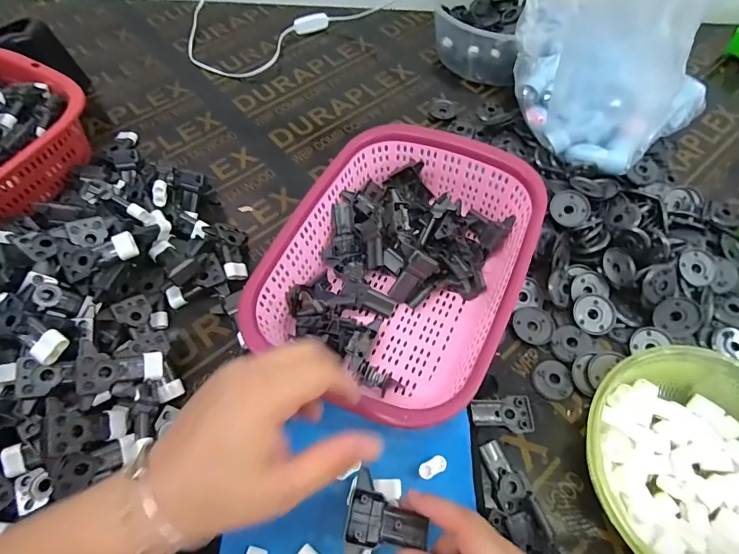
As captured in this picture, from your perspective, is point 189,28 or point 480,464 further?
point 189,28

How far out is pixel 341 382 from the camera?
23.7cm

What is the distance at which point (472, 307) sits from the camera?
0.443m

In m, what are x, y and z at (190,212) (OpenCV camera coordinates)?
(-0.217, -0.079, 0.507)

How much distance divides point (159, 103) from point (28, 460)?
49.9cm

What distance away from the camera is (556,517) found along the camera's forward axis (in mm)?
362

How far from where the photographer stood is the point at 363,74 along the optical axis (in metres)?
0.676

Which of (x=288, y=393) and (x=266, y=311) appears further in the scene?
(x=266, y=311)

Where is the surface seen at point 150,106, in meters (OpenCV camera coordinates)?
(-0.327, -0.255, 0.623)

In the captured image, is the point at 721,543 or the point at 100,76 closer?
the point at 721,543

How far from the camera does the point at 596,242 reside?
1.519 ft

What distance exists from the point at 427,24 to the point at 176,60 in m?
0.426

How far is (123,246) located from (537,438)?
0.440 meters

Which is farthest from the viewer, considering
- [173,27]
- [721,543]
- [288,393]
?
[173,27]

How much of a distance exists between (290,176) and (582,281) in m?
0.380

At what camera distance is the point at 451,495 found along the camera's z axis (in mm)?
366

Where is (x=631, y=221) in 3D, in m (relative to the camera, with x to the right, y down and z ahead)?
(0.288, -0.061, 0.458)

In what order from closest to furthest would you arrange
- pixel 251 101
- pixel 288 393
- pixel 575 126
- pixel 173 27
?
pixel 288 393, pixel 575 126, pixel 251 101, pixel 173 27

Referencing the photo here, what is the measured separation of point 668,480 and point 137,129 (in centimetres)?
74.3

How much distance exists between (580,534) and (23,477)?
0.475 metres

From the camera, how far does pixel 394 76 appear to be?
665 mm

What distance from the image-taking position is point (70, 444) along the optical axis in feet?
1.080

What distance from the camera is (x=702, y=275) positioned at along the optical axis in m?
0.447
